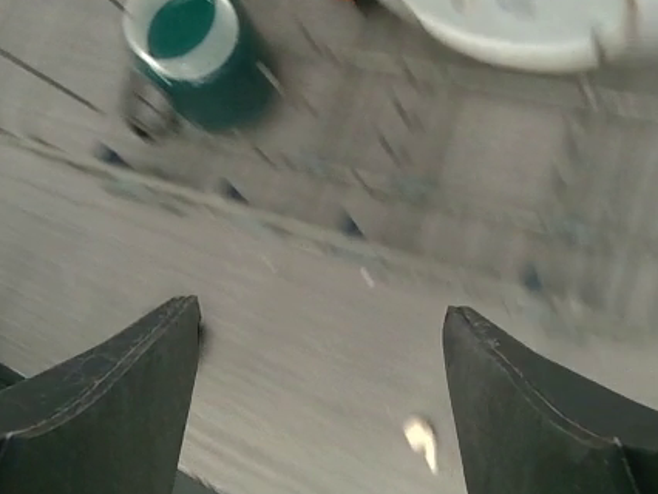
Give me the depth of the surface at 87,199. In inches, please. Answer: 21.6
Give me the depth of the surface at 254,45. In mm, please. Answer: 416
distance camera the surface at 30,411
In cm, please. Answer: 7.9
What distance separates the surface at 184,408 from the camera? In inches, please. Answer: 5.5
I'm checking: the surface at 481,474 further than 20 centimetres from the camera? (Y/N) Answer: N
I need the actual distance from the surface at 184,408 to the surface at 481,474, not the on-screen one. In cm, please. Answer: 6.7
